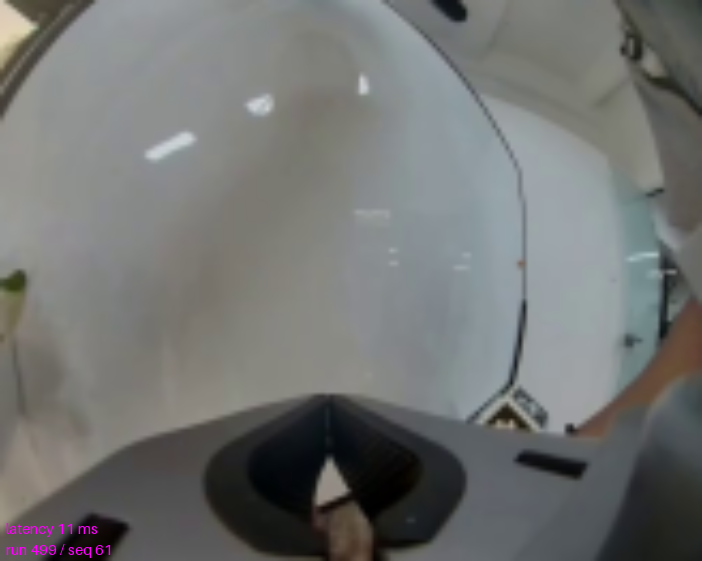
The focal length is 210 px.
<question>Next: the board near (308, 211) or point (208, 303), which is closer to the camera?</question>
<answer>point (208, 303)</answer>
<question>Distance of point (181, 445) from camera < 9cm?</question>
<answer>yes</answer>
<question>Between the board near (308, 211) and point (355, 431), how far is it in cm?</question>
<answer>15.9cm</answer>
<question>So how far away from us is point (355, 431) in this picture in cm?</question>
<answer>7.7cm</answer>
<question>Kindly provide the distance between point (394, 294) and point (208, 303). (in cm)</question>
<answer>18.5cm</answer>
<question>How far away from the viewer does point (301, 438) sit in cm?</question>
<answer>7.4cm</answer>
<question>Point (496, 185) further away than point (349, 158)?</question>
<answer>yes</answer>
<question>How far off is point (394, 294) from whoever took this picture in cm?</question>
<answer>23.9cm</answer>
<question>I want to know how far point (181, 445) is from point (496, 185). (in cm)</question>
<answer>66.4cm</answer>
